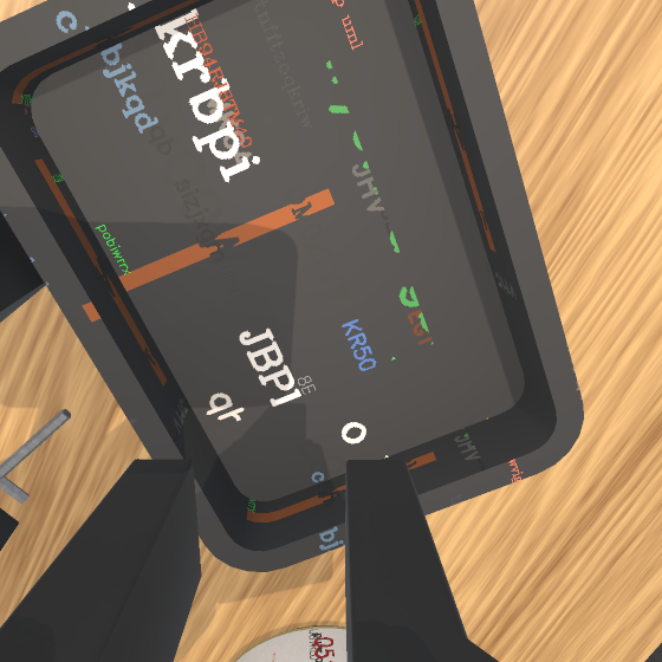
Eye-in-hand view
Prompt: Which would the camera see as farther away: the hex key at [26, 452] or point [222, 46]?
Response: The hex key at [26, 452]

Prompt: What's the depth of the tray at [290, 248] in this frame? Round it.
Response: 15 centimeters

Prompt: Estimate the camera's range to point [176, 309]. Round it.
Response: 15 centimeters

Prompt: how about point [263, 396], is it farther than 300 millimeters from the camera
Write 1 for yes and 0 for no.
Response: 0

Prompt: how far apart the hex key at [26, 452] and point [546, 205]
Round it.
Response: 16 centimeters

